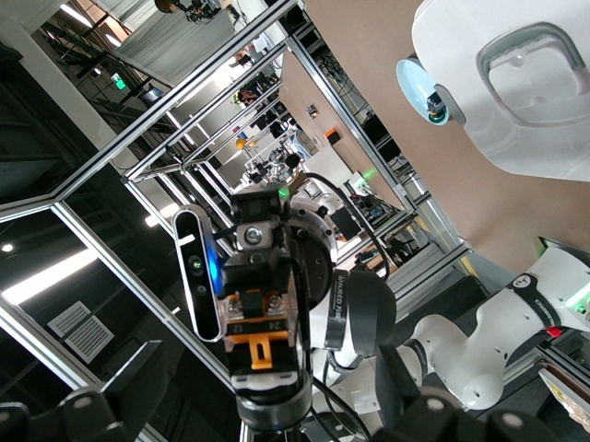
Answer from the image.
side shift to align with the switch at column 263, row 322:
left: 6 millimeters
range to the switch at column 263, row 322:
179 millimeters
